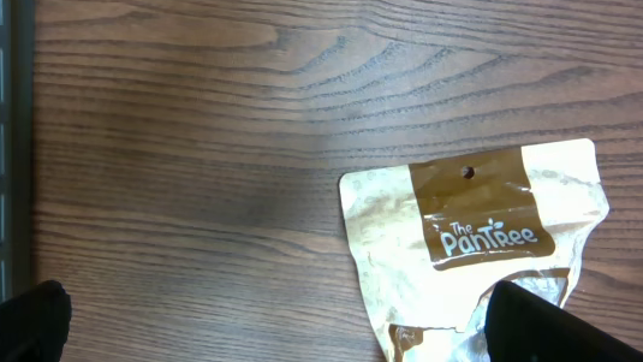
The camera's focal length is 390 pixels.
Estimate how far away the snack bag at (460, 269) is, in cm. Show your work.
Physical span ≈ 13.5 cm
Edges: (361, 285), (581, 251)
Apparent span = sqrt((581 - 361)^2 + (285 - 251)^2) = 223 px
Distance from the camera = focal length * physical span / apparent span = 390 * 13.5 / 223 = 23.6 cm
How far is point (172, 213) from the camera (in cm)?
25.0
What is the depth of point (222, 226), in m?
0.25
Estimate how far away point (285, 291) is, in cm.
25.9
